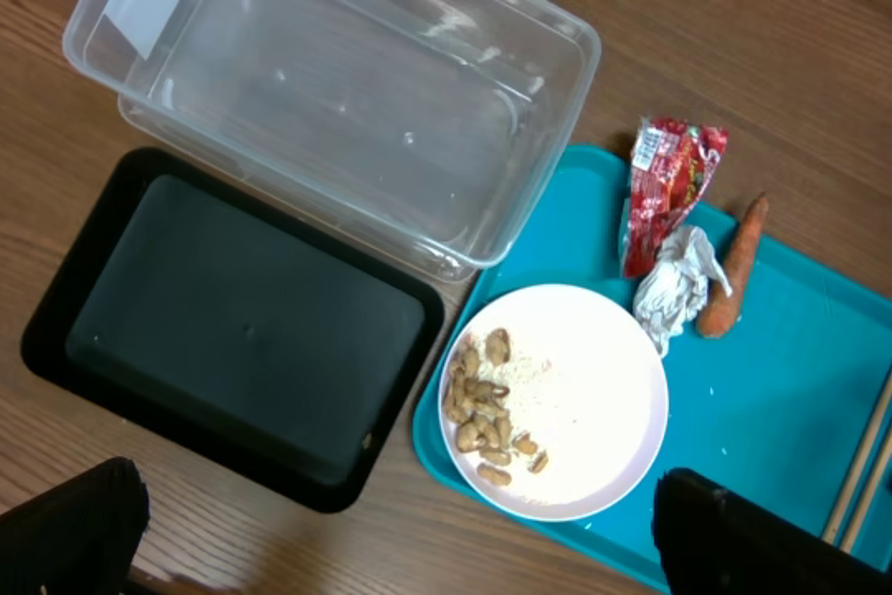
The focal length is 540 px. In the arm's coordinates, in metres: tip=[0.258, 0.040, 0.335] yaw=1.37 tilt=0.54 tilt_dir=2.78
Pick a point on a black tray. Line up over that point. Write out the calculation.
Black tray: pixel (222, 323)
Going straight down, the gripper lands at: (358, 371)
Gap right in the image ≈ -0.109 m
Gap up in the image ≈ 0.037 m
Image right, in the arm's axes = (cos(yaw), sin(yaw)) = (cos(1.37), sin(1.37)) = (0.199, 0.980)
Image up, in the arm's axes = (-sin(yaw), cos(yaw)) = (-0.980, 0.199)
Move = gap right × image right + gap up × image up = -0.109 × (0.199, 0.980) + 0.037 × (-0.980, 0.199) = (-0.058, -0.099) m
New position = tip + move = (0.258, 0.040) + (-0.058, -0.099) = (0.200, -0.059) m
Distance to move = √((-0.058)² + (-0.099)²) = 0.115 m
Lined up before moving (within 0.02 m)? 0.115 ≥ 0.02, so no
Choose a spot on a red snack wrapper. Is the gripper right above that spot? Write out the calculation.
Red snack wrapper: pixel (681, 147)
Going straight down, the gripper lands at: (358, 371)
Gap right in the image ≈ 0.252 m
Gap up in the image ≈ 0.179 m
Image right, in the arm's axes = (cos(yaw), sin(yaw)) = (cos(1.37), sin(1.37)) = (0.199, 0.980)
Image up, in the arm's axes = (-sin(yaw), cos(yaw)) = (-0.980, 0.199)
Move = gap right × image right + gap up × image up = 0.252 × (0.199, 0.980) + 0.179 × (-0.980, 0.199) = (-0.125, 0.283) m
New position = tip + move = (0.258, 0.040) + (-0.125, 0.283) = (0.133, 0.323) m
Distance to move = √((-0.125)² + 0.283²) = 0.309 m
Lined up (within 0.02 m)? 0.309 ≥ 0.02, so no
